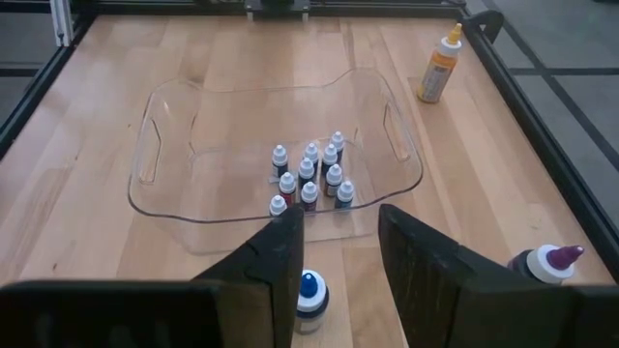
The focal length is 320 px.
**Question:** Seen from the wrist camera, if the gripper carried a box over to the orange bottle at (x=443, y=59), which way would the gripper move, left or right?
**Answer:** right

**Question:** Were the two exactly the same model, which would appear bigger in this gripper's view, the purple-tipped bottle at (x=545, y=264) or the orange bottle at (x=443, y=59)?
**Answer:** the purple-tipped bottle

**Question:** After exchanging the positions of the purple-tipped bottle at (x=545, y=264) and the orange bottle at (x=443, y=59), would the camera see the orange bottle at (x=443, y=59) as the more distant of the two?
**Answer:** no

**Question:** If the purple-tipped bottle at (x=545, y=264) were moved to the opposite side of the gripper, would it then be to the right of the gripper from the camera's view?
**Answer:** no

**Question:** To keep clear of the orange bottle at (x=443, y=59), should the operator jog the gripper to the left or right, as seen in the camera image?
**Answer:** left

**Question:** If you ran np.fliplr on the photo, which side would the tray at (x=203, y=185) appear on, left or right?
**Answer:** right

